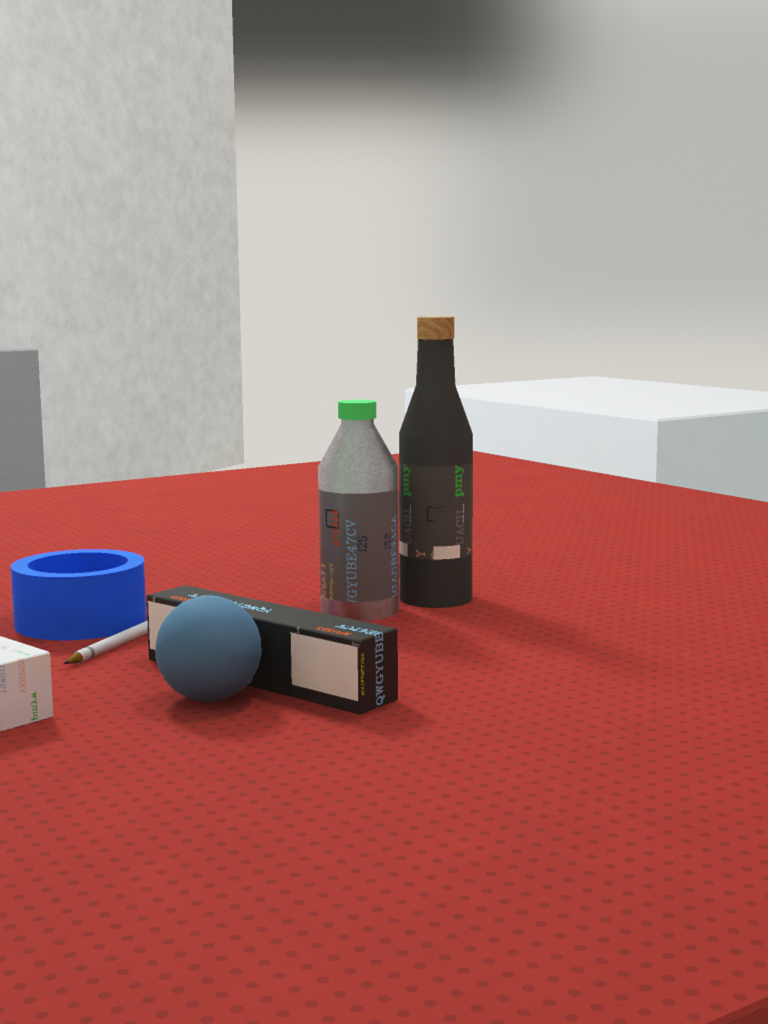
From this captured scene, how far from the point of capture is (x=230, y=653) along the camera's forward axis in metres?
0.826

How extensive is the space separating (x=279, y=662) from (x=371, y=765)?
0.143 meters

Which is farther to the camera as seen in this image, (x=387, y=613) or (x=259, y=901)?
(x=387, y=613)

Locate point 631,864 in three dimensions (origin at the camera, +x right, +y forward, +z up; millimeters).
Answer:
(113, 617, -161)

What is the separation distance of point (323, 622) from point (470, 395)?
181.2 centimetres

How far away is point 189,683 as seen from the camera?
0.828 metres

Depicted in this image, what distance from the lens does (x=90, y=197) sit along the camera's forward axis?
5.218m

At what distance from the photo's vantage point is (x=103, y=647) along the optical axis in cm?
96.1

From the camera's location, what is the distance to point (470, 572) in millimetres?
1101

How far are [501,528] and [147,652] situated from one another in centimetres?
54.3

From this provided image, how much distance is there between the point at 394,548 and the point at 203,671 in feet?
0.891

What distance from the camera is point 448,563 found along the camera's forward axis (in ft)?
3.550

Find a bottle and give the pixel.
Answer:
(358, 519)

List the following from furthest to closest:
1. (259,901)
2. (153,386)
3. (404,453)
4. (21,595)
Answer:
(153,386), (404,453), (21,595), (259,901)

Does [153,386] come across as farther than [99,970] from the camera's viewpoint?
Yes

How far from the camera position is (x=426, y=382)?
1.071m

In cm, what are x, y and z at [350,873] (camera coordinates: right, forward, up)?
(-1.5, 61.0, -16.3)

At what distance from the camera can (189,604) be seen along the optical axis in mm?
841
